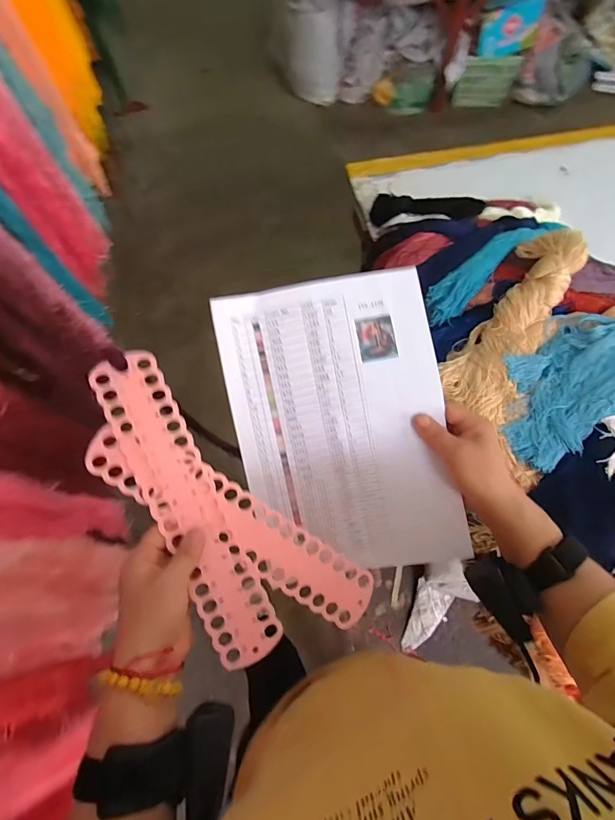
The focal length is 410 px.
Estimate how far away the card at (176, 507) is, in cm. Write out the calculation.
Edge pixels: (99, 363), (246, 668)
Actual size ≈ 30.1 cm
Apparent size = √((246 − 99)² + (668 − 363)²) = 339 px
Distance = focal length × actual size ÷ apparent size = 410 × 30.1 ÷ 339 = 36.4 cm
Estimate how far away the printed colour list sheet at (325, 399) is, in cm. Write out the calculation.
Edge pixels: (312, 280), (367, 569)
Actual size ≈ 29.6 cm
Apparent size = √((367 − 312)² + (569 − 280)²) = 294 px
Distance = focal length × actual size ÷ apparent size = 410 × 29.6 ÷ 294 = 41.3 cm
